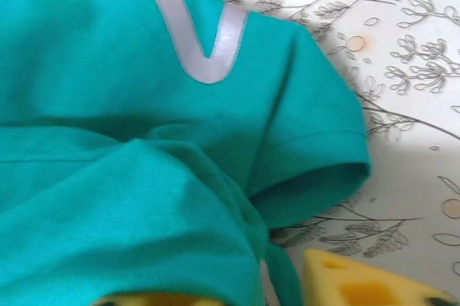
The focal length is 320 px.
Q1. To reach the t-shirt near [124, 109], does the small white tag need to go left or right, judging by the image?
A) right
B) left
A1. B

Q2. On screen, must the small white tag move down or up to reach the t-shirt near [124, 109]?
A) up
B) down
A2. A

